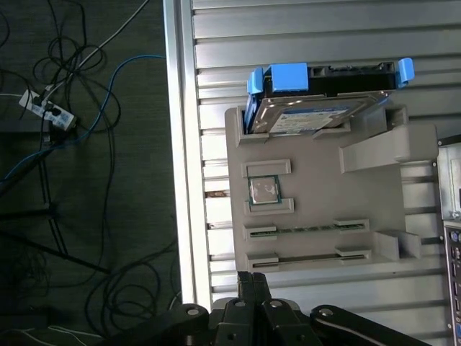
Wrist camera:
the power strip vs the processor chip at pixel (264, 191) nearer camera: The processor chip
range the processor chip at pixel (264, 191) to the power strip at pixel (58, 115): 113.5 cm
